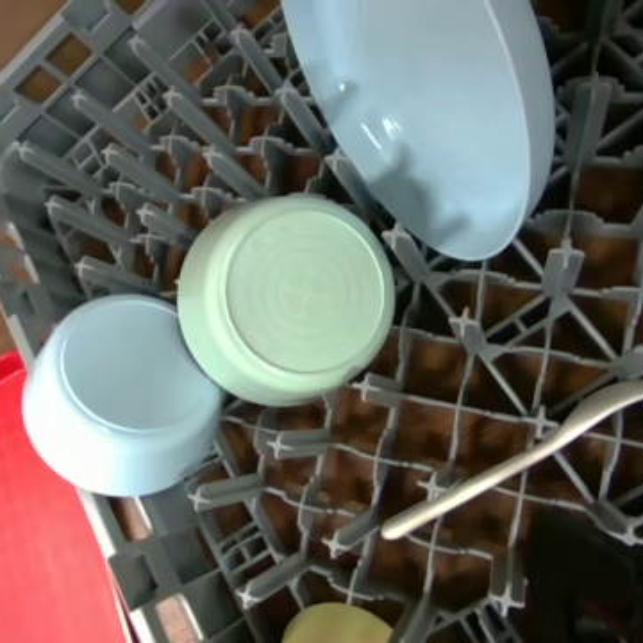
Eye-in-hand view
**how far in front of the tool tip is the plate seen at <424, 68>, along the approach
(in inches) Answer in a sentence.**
The forward offset of the plate seen at <424, 68> from the gripper's fingertips along the tool axis is 8.7 inches.

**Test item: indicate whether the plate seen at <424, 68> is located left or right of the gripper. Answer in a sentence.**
The plate seen at <424, 68> is positioned to the gripper's right.

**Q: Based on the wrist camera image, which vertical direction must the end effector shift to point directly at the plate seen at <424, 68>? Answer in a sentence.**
In image space, the end effector points at the plate seen at <424, 68> after moving up.

